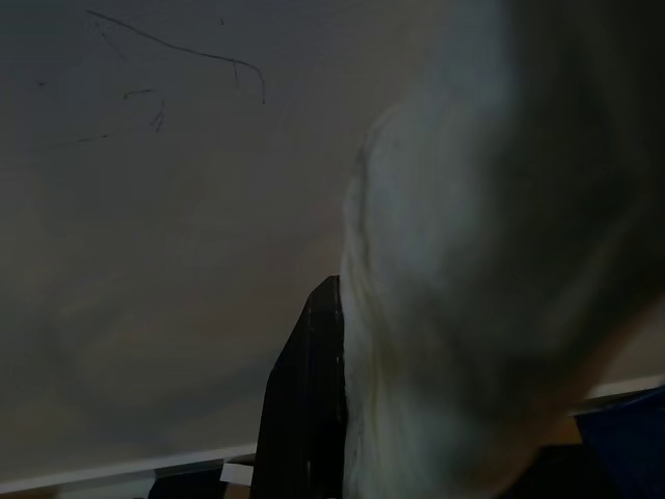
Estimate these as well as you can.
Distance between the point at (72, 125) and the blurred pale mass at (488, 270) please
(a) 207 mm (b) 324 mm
a
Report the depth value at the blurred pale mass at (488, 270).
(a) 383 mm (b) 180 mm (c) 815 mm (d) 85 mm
d
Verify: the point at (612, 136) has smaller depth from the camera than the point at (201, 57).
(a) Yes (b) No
a
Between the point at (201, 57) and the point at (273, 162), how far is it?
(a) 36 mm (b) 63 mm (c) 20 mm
b
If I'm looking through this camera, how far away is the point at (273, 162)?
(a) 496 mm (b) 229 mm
b
